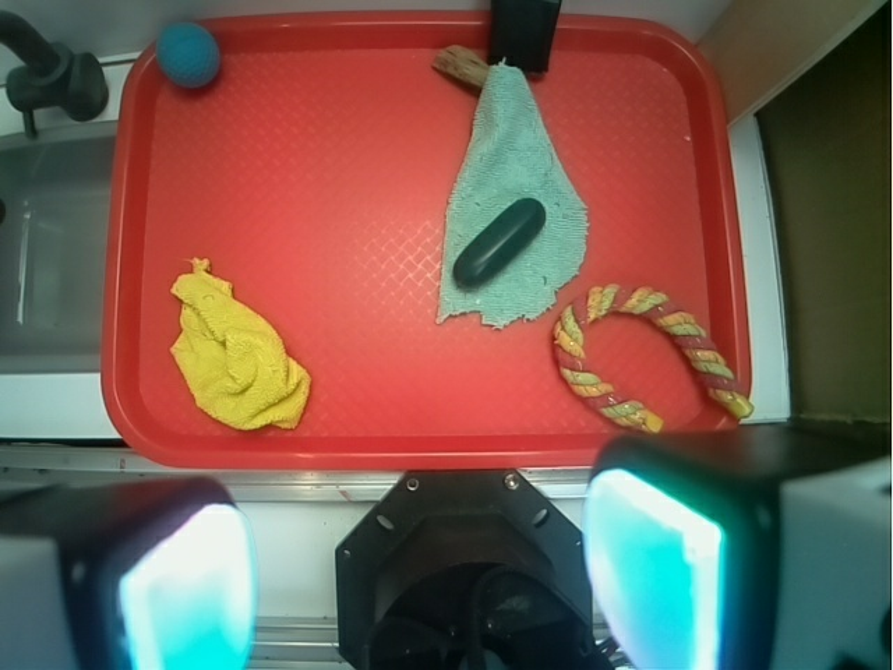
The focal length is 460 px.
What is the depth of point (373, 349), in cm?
29.2
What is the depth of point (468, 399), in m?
0.291
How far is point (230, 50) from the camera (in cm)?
31.5
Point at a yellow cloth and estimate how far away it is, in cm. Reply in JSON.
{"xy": [235, 356], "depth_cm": 25.4}
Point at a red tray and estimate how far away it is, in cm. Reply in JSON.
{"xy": [350, 155], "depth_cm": 30.3}
